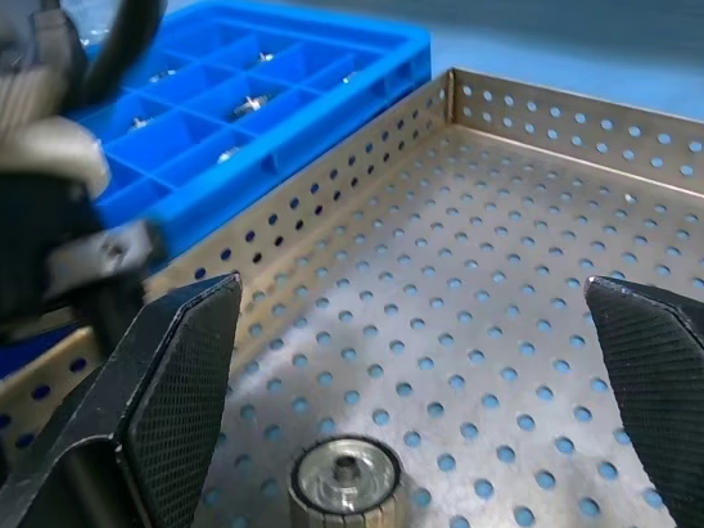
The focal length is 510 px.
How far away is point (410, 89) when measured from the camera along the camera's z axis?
30.9cm

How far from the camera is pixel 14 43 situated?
0.113m

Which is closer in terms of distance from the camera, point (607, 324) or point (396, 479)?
point (607, 324)

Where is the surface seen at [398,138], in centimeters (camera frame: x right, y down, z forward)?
(2.9, -7.7, 30.6)

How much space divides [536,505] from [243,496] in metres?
0.100

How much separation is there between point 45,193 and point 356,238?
168 mm

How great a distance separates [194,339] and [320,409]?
0.134m

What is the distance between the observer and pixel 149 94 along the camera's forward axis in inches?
13.72

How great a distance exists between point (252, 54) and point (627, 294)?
1.247 feet

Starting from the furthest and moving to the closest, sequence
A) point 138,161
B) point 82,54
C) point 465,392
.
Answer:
point 138,161 → point 465,392 → point 82,54

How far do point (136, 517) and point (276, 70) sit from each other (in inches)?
13.66

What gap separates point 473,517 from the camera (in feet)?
0.554

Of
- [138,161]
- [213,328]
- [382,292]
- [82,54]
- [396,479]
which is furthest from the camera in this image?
[138,161]

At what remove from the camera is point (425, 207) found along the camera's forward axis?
284mm

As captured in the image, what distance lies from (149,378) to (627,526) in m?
0.163

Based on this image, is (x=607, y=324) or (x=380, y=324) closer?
(x=607, y=324)

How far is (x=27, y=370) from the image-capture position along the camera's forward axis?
0.583 ft

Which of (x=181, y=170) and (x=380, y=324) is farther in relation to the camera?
(x=181, y=170)

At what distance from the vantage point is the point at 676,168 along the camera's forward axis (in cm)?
26.4

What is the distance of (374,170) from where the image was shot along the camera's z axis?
0.299 m

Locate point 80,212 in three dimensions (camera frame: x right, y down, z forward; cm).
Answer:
(-7.2, -1.4, 13.4)

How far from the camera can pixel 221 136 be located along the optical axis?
29.1cm

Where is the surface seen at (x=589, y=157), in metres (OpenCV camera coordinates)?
(0.139, -0.062, 0.292)
